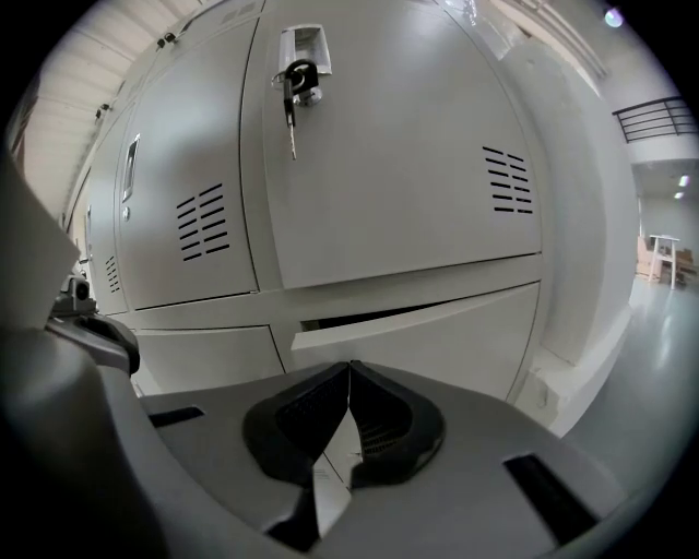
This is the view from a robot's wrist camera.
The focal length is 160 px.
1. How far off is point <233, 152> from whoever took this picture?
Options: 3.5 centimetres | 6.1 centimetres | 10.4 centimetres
10.4 centimetres
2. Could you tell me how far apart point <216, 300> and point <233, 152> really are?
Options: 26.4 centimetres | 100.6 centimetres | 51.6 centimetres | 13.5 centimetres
13.5 centimetres
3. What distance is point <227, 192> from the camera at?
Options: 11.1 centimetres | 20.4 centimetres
11.1 centimetres
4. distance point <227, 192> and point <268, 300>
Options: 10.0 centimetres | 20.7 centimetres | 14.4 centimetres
10.0 centimetres
